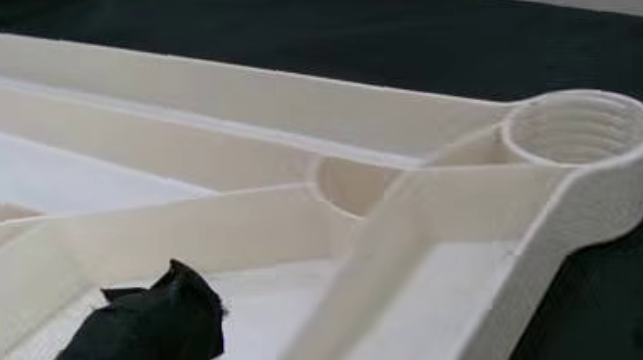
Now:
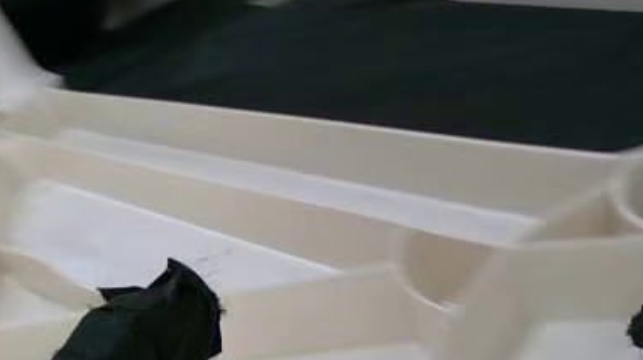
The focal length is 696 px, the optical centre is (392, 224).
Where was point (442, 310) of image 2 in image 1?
[356, 218]
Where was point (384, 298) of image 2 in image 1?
[301, 211]
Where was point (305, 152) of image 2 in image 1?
[220, 95]
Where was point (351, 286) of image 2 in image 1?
[270, 200]
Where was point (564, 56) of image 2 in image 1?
[460, 32]
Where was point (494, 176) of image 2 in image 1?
[399, 120]
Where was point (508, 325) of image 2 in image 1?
[410, 232]
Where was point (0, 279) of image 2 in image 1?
out of view
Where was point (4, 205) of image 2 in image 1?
out of view
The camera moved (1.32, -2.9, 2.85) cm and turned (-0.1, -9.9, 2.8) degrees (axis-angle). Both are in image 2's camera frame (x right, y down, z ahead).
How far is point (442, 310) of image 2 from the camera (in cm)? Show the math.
In image 1: (356, 218)
Lens distortion: small
Corrected for the turn = (356, 218) rotated by (0.1, 9.9, -2.8) degrees = (476, 216)
Disparity in y = 216 - 310 = -94 px
Pixels from centre = 216 - 224 = -8 px
Depth = (focal length × move down - pixels from centre × move ahead) / disparity = (696 × (-2.9) - (-8) × 2.85) / (-94) = (-2018.4 - (-22.8)) / (-94) = -1995.6 / (-94) = 21.2 cm
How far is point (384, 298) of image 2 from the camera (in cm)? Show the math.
In image 1: (301, 211)
Lens distortion: small
Corrected for the turn = (301, 211) rotated by (0.1, 9.9, -2.8) degrees = (421, 211)
Disparity in y = 211 - 298 = -87 px
Pixels from centre = 211 - 224 = -13 px
Depth = (focal length × move down - pixels from centre × move ahead) / disparity = (696 × (-2.9) - (-13) × 2.85) / (-87) = (-2018.4 - (-37.05)) / (-87) = -1981.35 / (-87) = 22.8 cm
